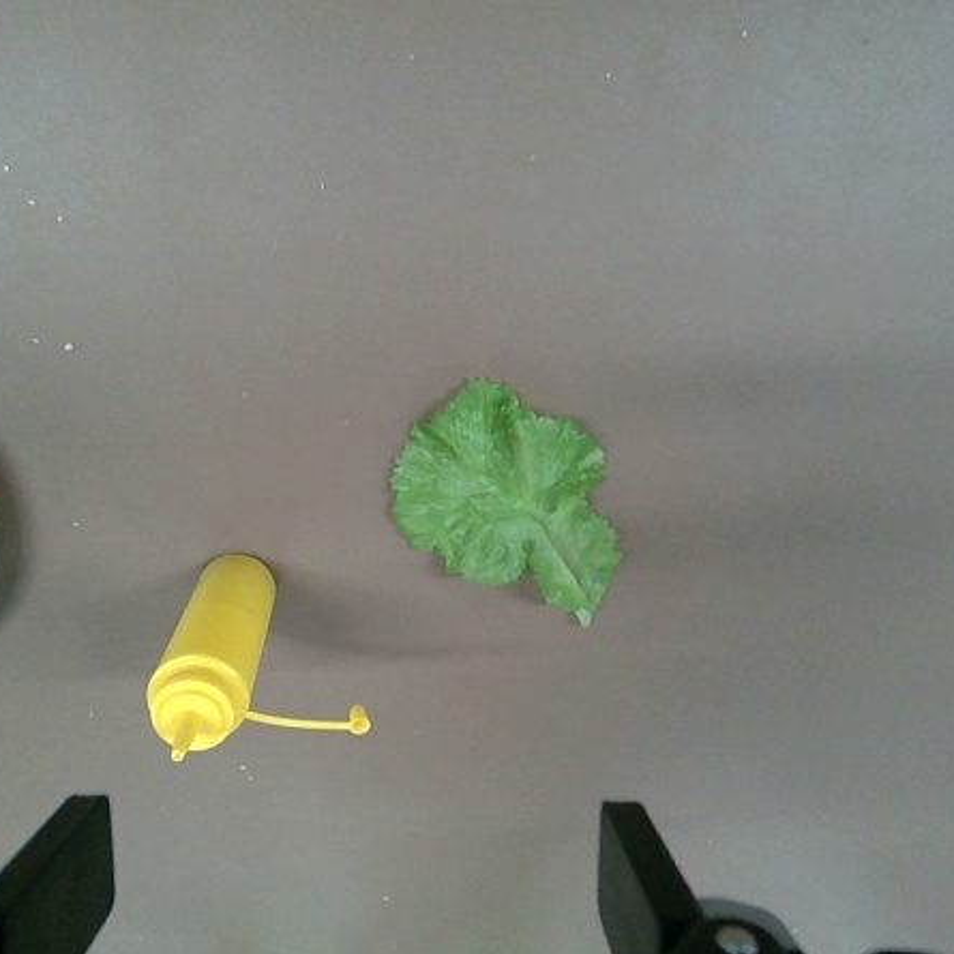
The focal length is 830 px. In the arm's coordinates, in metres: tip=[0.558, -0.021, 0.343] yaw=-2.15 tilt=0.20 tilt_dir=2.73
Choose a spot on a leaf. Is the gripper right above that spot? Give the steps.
Leaf: pixel (492, 481)
Spot straight below the gripper: (375, 440)
Gap right in the image ≈ 0.067 m
Gap up in the image ≈ -0.023 m
Image right, in the arm's axes = (cos(yaw), sin(yaw)) = (cos(-2.15), sin(-2.15)) = (-0.547, -0.837)
Image up, in the arm's axes = (-sin(yaw), cos(yaw)) = (0.837, -0.547)
Move = gap right × image right + gap up × image up = 0.067 × (-0.547, -0.837) + (-0.023) × (0.837, -0.547) = (-0.056, -0.043) m
New position = tip + move = (0.558, -0.021) + (-0.056, -0.043) = (0.502, -0.064) m
Distance to move = √((-0.056)² + (-0.043)²) = 0.071 m
Lined up (within 0.02 m)? 0.071 ≥ 0.02, so no
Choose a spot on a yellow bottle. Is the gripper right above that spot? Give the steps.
Yellow bottle: pixel (202, 684)
Spot straight below the gripper: (375, 440)
Gap right in the image ≈ -0.079 m
Gap up in the image ≈ -0.079 m
Image right, in the arm's axes = (cos(yaw), sin(yaw)) = (cos(-2.15), sin(-2.15)) = (-0.547, -0.837)
Image up, in the arm's axes = (-sin(yaw), cos(yaw)) = (0.837, -0.547)
Move = gap right × image right + gap up × image up = -0.079 × (-0.547, -0.837) + (-0.079) × (0.837, -0.547) = (-0.023, 0.109) m
New position = tip + move = (0.558, -0.021) + (-0.023, 0.109) = (0.535, 0.088) m
Distance to move = √((-0.023)² + 0.109²) = 0.111 m
Lined up (within 0.02 m)? 0.111 ≥ 0.02, so no
